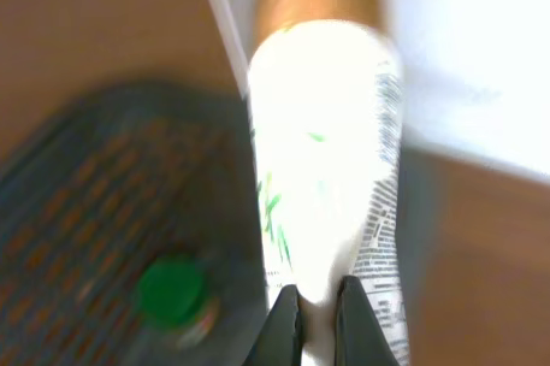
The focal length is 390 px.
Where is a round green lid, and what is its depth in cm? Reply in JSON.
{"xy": [172, 288], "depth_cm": 38.8}
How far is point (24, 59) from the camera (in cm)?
44.4
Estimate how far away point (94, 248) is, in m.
0.359
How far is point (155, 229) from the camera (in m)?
0.419
